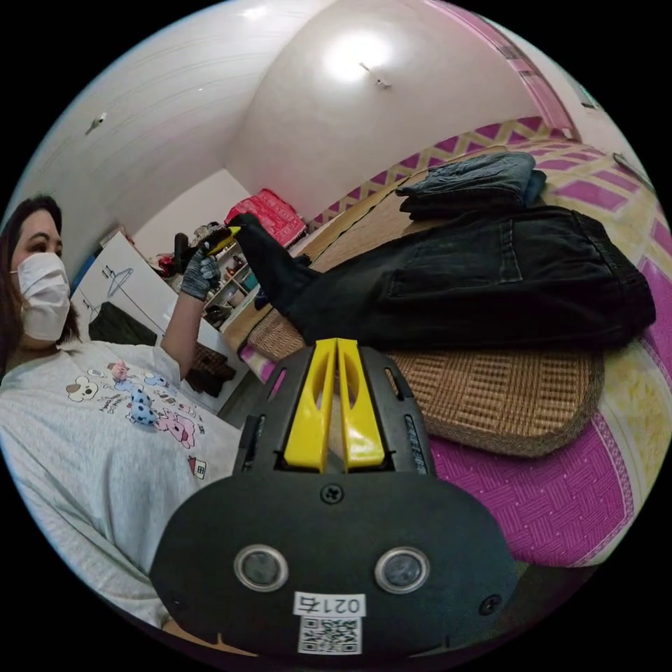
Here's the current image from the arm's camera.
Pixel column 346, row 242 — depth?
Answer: About 868 mm.
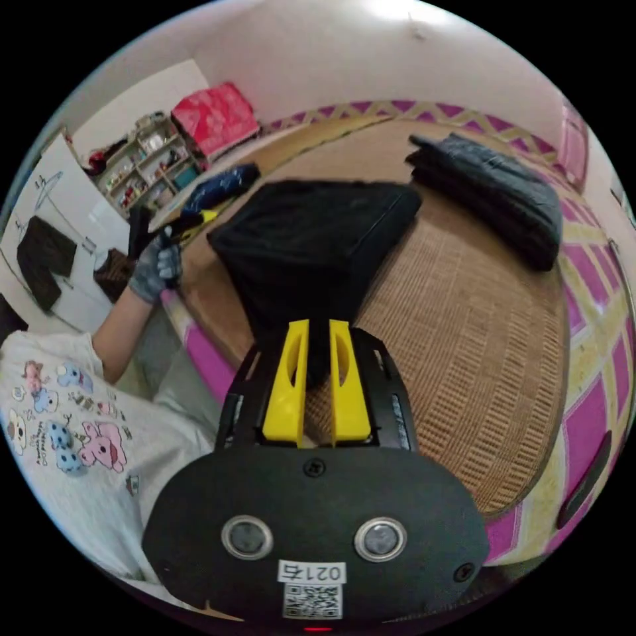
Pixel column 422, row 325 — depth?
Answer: About 217 mm.
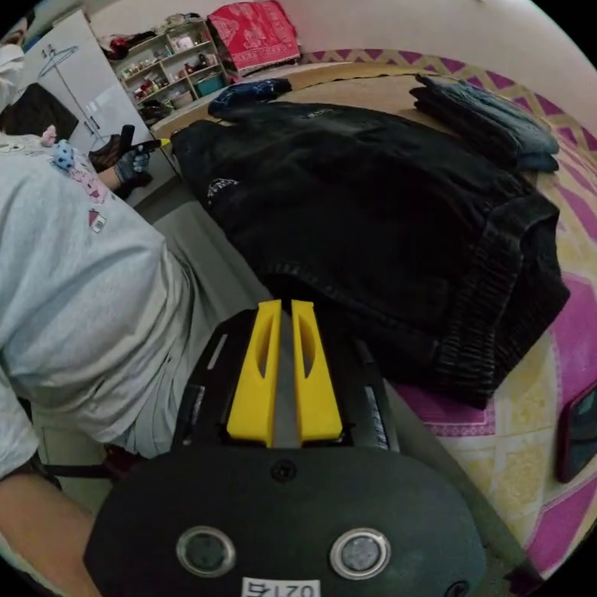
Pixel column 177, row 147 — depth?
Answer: About 634 mm.
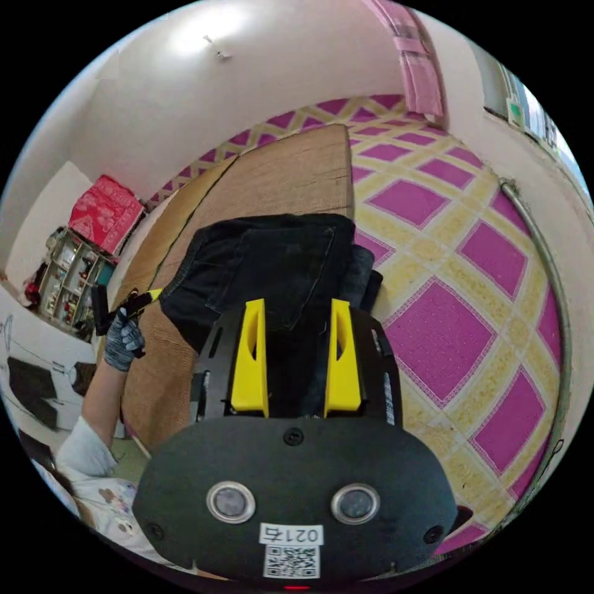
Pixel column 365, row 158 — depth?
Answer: About 542 mm.
